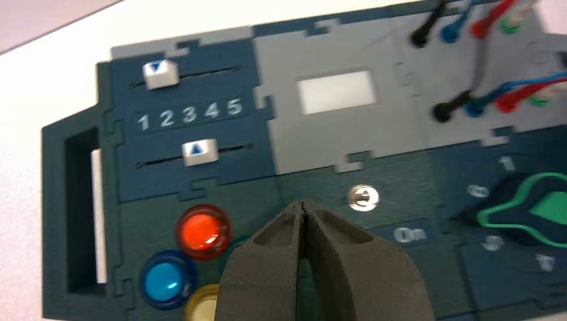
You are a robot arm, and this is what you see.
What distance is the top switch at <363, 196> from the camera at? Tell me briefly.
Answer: 17.9cm or so.
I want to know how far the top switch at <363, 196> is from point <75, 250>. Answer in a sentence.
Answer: They're about 18.0cm apart.
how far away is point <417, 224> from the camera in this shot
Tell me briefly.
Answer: 17.7cm from the camera.
